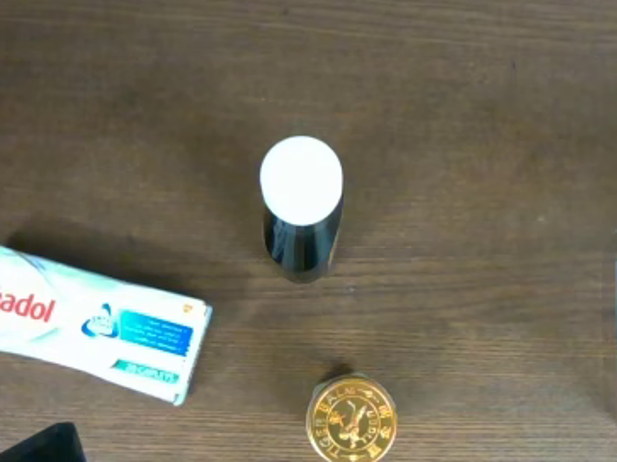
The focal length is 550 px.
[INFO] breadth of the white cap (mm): 30
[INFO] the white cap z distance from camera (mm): 201
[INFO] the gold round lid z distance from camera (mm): 243
